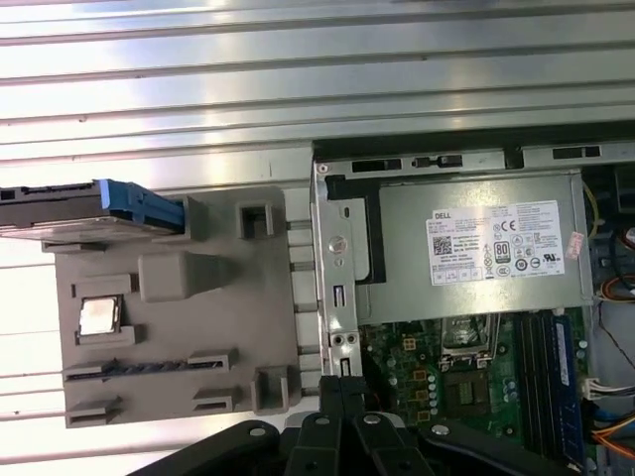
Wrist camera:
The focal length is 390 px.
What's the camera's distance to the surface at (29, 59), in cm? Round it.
About 38 cm.

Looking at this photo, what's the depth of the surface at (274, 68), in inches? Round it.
About 15 in.

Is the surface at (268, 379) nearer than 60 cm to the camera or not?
Yes.

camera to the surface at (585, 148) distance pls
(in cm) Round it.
About 22 cm.

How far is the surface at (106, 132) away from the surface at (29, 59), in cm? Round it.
About 10 cm.

